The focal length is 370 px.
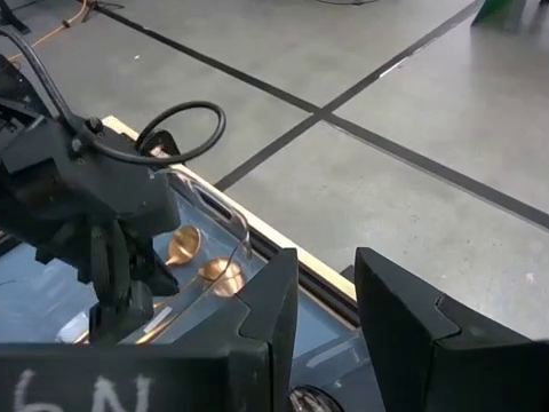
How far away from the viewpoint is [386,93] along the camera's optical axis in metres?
2.077

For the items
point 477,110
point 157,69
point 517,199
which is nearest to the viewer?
point 517,199

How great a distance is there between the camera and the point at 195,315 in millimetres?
453

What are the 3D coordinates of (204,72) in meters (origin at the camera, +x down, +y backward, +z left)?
(-0.894, -2.518, 0.466)

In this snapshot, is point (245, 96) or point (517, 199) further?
point (245, 96)

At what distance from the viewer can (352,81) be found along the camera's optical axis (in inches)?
86.60

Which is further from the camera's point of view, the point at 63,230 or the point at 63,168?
the point at 63,230

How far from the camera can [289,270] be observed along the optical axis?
0.284ft

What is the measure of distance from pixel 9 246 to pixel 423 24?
9.096 feet

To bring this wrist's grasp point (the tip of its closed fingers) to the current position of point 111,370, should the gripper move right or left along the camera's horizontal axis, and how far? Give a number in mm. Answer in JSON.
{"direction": "left", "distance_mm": 32}

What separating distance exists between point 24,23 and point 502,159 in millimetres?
4097

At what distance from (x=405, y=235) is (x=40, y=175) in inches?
54.68

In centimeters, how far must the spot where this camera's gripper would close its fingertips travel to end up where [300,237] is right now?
141.8

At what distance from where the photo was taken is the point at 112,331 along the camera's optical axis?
0.301 meters

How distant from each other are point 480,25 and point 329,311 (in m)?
2.738

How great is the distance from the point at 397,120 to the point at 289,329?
199.7 cm

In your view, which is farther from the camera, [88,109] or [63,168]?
[88,109]

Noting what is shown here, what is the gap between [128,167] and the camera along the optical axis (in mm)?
282

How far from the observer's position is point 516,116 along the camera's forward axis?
70.80 inches

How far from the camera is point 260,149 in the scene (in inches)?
75.62

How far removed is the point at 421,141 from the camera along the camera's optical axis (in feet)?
5.860

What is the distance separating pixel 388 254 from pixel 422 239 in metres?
0.156

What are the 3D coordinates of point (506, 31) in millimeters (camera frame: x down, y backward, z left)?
(-1148, -2318, -1524)

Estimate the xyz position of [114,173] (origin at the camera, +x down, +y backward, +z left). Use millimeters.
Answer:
(-23, -270, 112)

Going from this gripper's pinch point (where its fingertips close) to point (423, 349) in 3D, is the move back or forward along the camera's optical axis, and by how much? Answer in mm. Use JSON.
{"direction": "back", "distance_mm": 45}

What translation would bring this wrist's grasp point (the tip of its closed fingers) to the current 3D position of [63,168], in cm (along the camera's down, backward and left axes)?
(-4.1, -13.0, 14.8)

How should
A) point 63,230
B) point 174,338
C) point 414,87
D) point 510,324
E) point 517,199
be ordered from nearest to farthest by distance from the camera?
point 63,230, point 174,338, point 510,324, point 517,199, point 414,87
